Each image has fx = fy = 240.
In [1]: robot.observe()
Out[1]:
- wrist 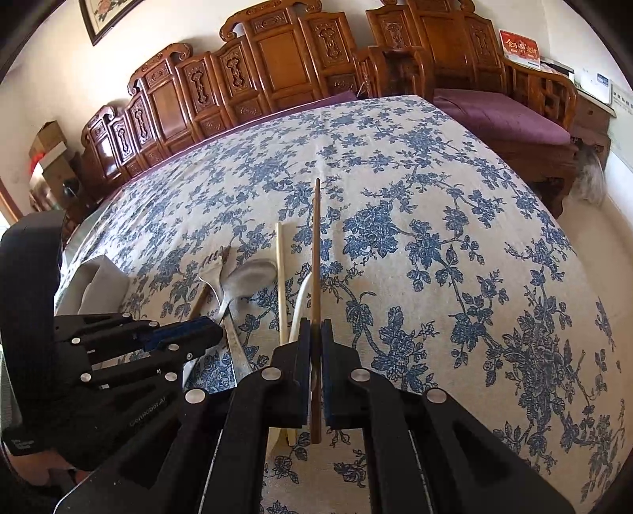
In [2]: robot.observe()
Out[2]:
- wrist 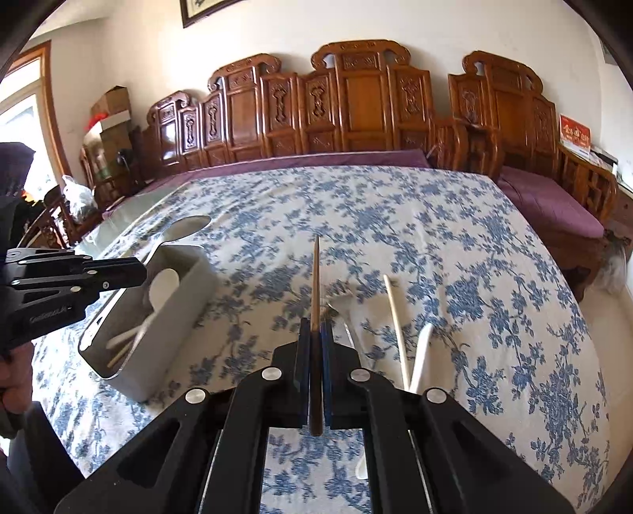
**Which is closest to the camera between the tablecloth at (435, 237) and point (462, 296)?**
Point (462, 296).

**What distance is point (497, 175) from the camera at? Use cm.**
Around 55.9 cm.

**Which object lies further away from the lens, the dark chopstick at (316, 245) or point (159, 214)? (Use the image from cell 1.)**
Point (159, 214).

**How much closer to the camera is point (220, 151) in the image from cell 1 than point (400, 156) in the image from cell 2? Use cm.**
52.1 cm.

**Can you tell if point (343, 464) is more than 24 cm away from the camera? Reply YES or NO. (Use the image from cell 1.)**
NO.

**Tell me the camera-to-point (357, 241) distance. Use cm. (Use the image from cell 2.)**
Around 34.6 cm.

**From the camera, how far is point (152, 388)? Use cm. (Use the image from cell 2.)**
Around 18.8 cm.

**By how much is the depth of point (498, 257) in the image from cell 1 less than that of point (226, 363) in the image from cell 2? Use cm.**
6.6 cm.

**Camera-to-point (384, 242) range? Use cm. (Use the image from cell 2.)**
Around 33.7 cm.

